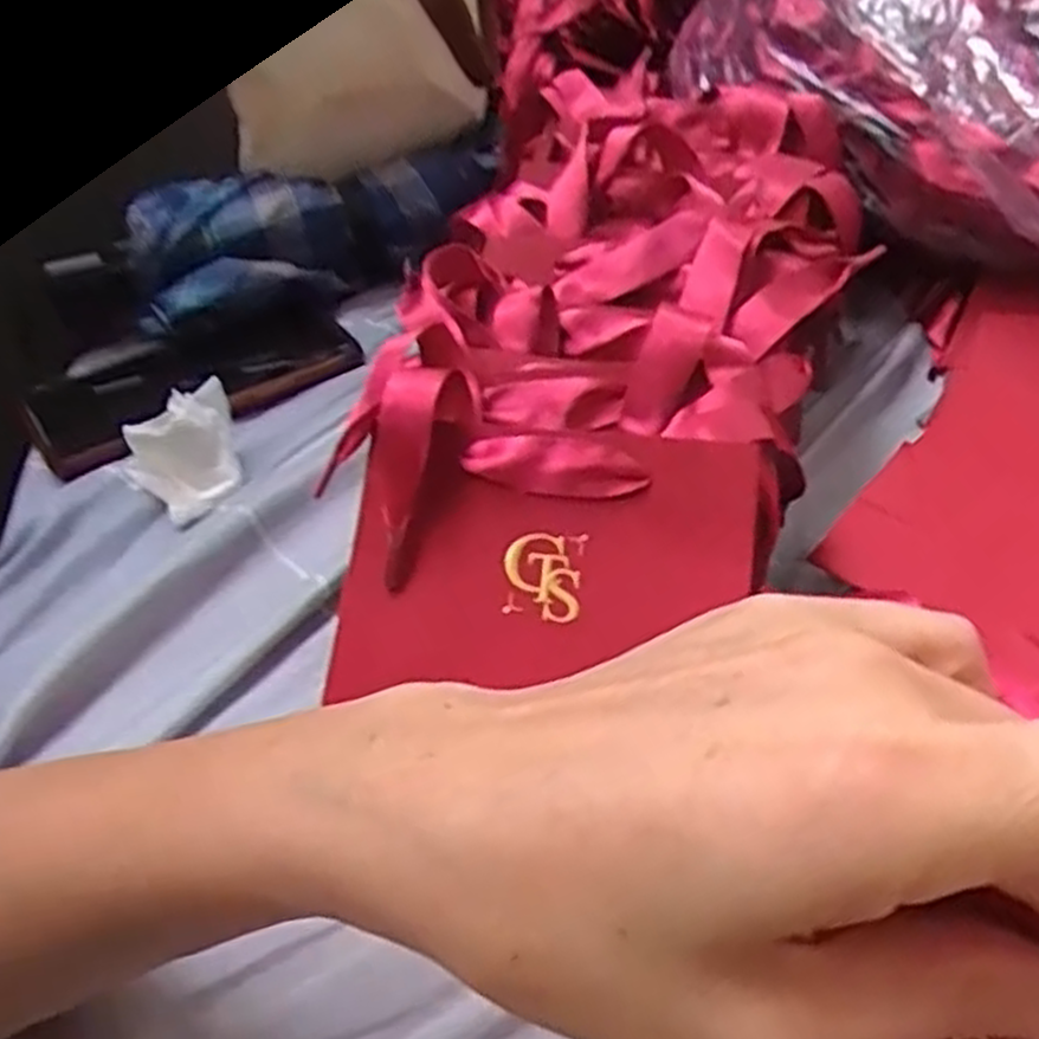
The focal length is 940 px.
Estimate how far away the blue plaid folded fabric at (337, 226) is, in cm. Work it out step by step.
Opposite edges: (129, 259), (495, 178)
Actual span ≈ 22.1 cm
Apparent span = √((495 - 129)² + (259 - 178)²) = 375 px
Distance = focal length × actual span / apparent span = 940 × 22.1 / 375 = 55.4 cm
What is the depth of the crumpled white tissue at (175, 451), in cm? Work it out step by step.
Opposite edges: (125, 474), (228, 399)
Actual span ≈ 5.8 cm
Apparent span = √((228 - 125)² + (474 - 399)²) = 127 px
Distance = focal length × actual span / apparent span = 940 × 5.8 / 127 = 42.9 cm
